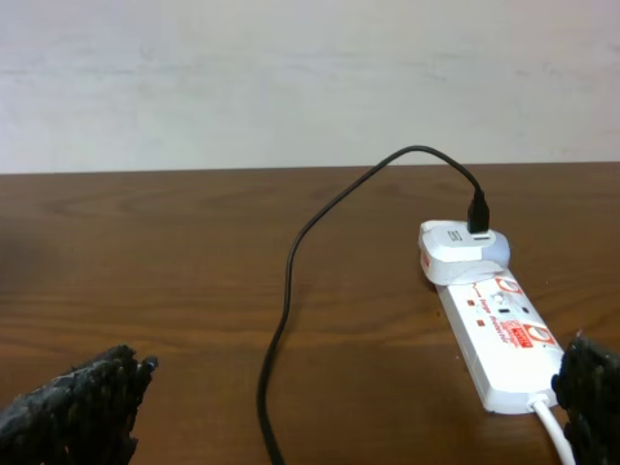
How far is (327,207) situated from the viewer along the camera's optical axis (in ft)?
1.627

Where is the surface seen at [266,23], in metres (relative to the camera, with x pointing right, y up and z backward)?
(-0.053, 0.261, -0.526)

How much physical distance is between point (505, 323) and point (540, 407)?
6.3 centimetres

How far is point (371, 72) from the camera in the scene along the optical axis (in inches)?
21.80

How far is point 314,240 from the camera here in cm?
45.6

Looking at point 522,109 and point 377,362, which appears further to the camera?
point 522,109

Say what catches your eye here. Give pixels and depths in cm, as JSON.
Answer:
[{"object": "socket", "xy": [497, 332], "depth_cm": 29.2}, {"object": "white adapter", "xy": [463, 248], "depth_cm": 33.1}, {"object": "off-white wall", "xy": [317, 78], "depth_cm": 55.9}, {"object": "table", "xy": [124, 258], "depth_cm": 44.5}]

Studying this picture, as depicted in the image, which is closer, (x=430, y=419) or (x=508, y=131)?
(x=430, y=419)

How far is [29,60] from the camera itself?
1.822ft

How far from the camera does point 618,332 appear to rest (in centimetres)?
31.7

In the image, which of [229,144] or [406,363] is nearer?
[406,363]

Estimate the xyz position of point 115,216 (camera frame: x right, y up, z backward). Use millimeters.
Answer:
(-233, 20, -522)

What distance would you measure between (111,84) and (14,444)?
1.951 feet

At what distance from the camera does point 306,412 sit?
27.8 cm

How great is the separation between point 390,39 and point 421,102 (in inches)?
3.74

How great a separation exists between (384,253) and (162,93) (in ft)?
1.228

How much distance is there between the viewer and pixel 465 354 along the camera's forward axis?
30.1 centimetres

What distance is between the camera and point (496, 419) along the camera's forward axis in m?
0.262
